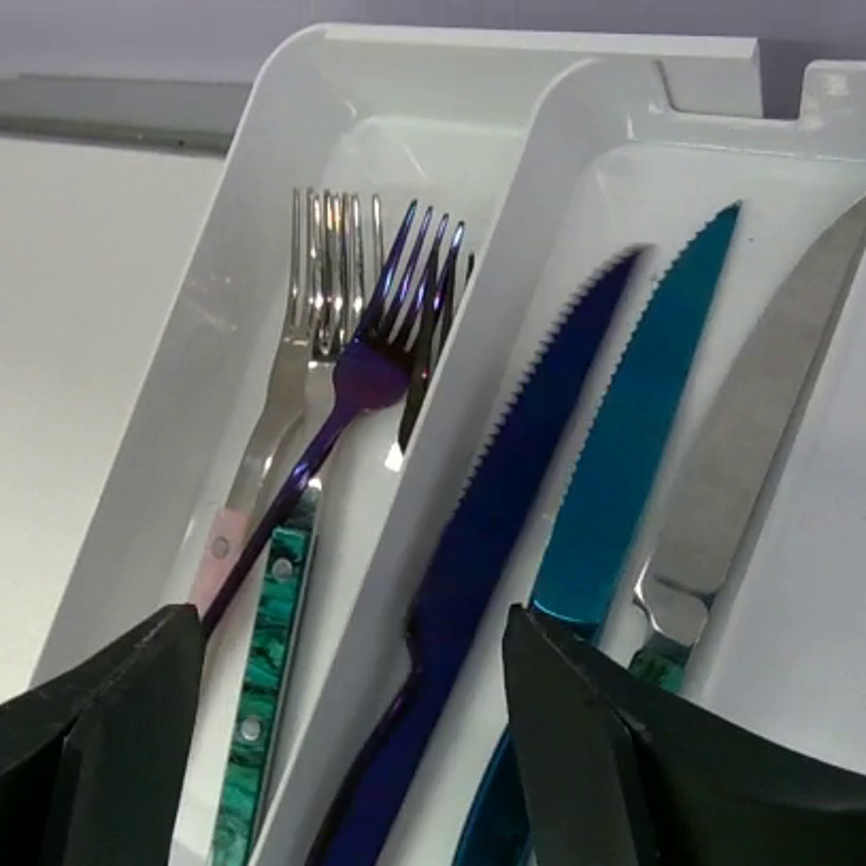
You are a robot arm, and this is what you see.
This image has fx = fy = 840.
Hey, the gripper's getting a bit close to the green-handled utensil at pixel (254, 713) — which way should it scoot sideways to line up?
left
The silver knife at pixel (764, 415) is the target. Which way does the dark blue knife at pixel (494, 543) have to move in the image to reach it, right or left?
right
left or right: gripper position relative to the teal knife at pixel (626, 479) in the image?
left
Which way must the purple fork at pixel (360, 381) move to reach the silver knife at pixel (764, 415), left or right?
right
